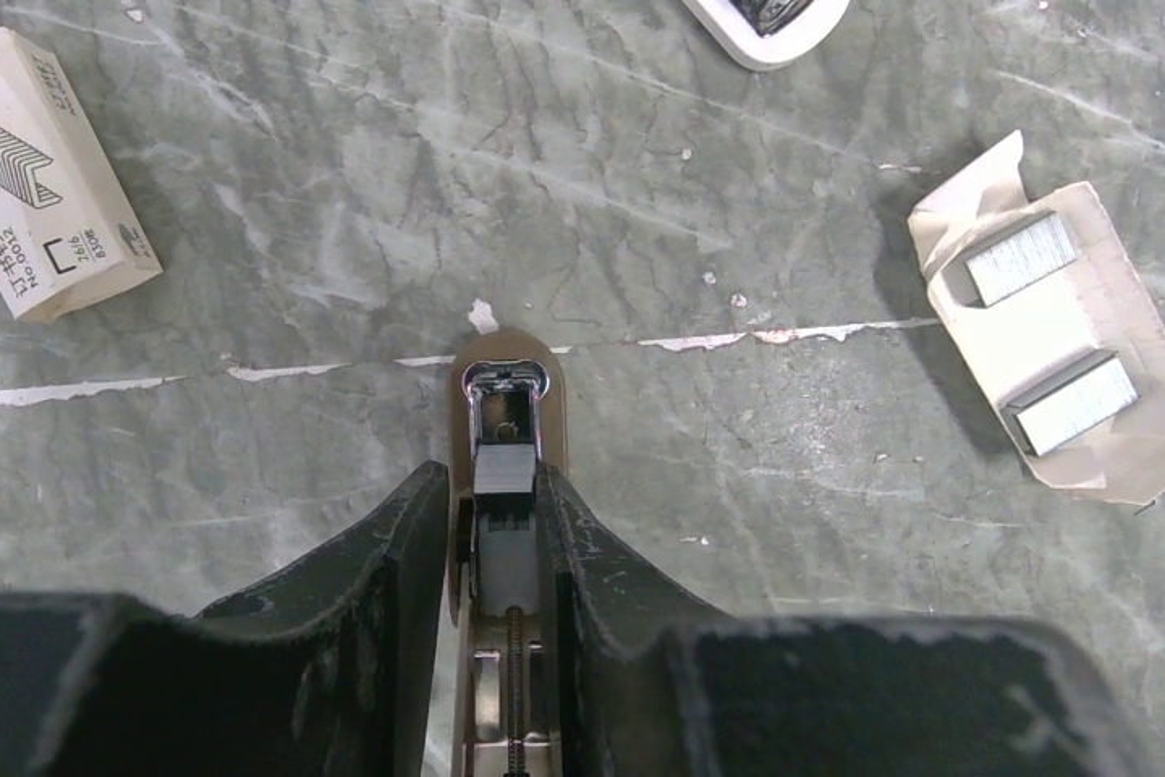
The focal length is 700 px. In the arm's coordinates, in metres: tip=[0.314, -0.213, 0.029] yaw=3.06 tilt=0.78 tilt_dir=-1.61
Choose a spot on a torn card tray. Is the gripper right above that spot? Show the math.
Torn card tray: at (1084, 311)
Spot straight below the gripper: (490, 474)
Offset right in the image ≈ 0.136 m
Offset up in the image ≈ 0.037 m
Image right, in the arm's axes = (cos(yaw), sin(yaw)) = (cos(3.06), sin(3.06)) = (-0.997, 0.082)
Image up, in the arm's axes = (-sin(yaw), cos(yaw)) = (-0.082, -0.997)
Move = offset right · image right + offset up · image up = 0.136 · (-0.997, 0.082) + 0.037 · (-0.082, -0.997) = (-0.139, -0.026) m
Goal = tip + move = (0.314, -0.213) + (-0.139, -0.026) = (0.175, -0.239) m
Distance to move = √((-0.139)² + (-0.026)²) = 0.141 m
Lined up (within 0.02 m)? 0.141 ≥ 0.02, so no
